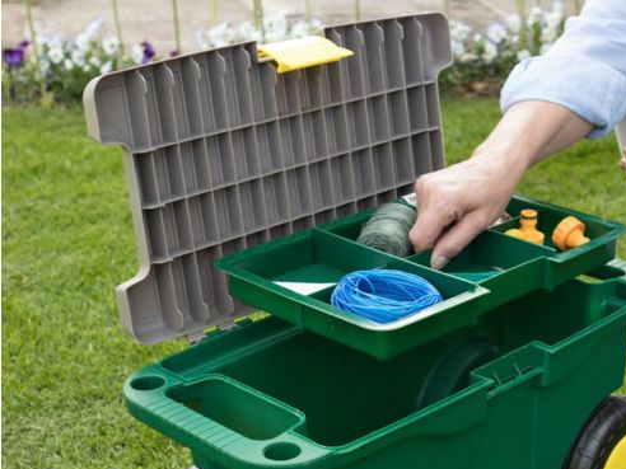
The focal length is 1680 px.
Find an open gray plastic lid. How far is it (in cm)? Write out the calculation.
Position in the image: (260, 154)
Opposite edges: (117, 289), (448, 45)
Size in pixels = sqrt((448 - 117)^2 + (289 - 45)^2) = 411 px
Real size ≈ 39.6 cm
Depth = focal length * real size / size in pixels = 1680 * 39.6 / 411 = 161.9 cm
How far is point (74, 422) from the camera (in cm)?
193.7
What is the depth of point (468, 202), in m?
1.605
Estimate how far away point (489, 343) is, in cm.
177.1
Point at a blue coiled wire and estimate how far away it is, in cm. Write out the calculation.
Position in the image: (383, 294)
Opposite edges: (331, 295), (442, 296)
Size in pixels = sqrt((442 - 331)^2 + (296 - 295)^2) = 111 px
Real size ≈ 10.1 cm
Depth = focal length * real size / size in pixels = 1680 * 10.1 / 111 = 152.9 cm
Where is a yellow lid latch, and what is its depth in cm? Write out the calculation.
Position in the image: (302, 52)
Opposite edges: (257, 55), (351, 51)
Size in pixels = sqrt((351 - 257)^2 + (55 - 51)^2) = 94 px
Real size ≈ 9.0 cm
Depth = focal length * real size / size in pixels = 1680 * 9.0 / 94 = 160.9 cm
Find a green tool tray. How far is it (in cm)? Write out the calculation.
Position in the image: (461, 281)
Opposite edges: (232, 292), (613, 254)
Size in pixels = sqrt((613 - 232)^2 + (292 - 254)^2) = 383 px
Real size ≈ 36.2 cm
Depth = focal length * real size / size in pixels = 1680 * 36.2 / 383 = 158.8 cm
